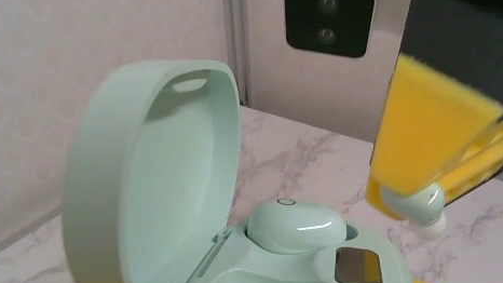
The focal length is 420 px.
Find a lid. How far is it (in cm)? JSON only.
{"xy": [151, 176], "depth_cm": 7.3}
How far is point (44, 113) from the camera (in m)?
0.562
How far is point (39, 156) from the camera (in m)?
0.575
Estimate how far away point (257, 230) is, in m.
0.087
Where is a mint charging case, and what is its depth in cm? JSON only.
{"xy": [161, 115], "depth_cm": 7.3}
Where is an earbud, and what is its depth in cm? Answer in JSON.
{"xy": [286, 226], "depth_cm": 8.5}
